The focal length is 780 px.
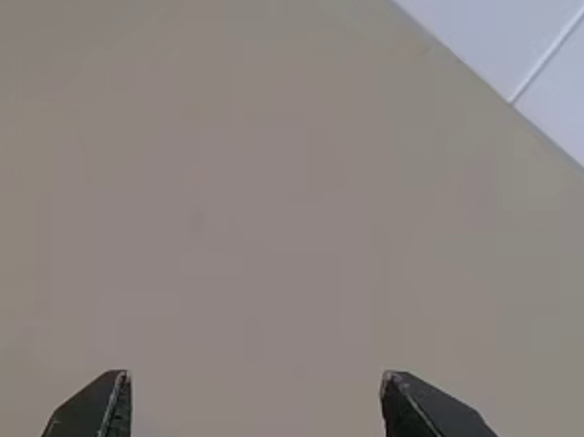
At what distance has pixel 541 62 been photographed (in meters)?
0.504

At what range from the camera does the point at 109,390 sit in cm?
9.1

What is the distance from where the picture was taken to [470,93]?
543mm

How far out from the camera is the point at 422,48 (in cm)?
55.9
